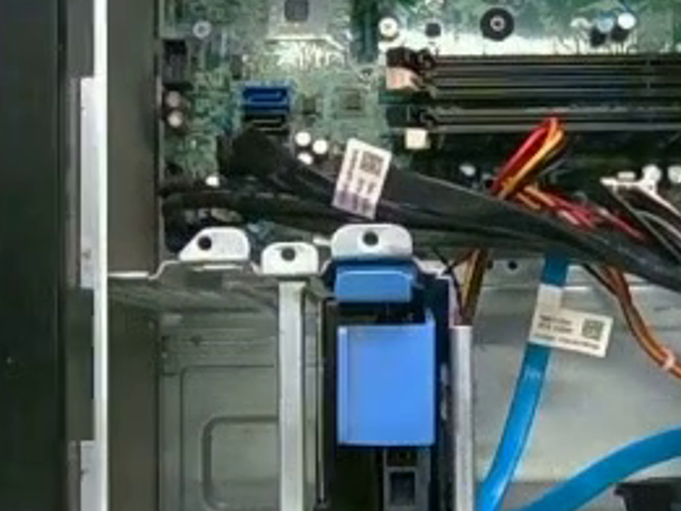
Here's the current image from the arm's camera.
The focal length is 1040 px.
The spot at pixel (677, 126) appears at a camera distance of 35.4 centimeters.
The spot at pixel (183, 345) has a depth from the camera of 38.0 centimeters.
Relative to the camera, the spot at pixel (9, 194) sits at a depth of 21.3 centimeters.
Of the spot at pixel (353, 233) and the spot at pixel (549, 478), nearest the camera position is the spot at pixel (353, 233).
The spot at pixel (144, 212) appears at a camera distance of 34.1 centimeters.
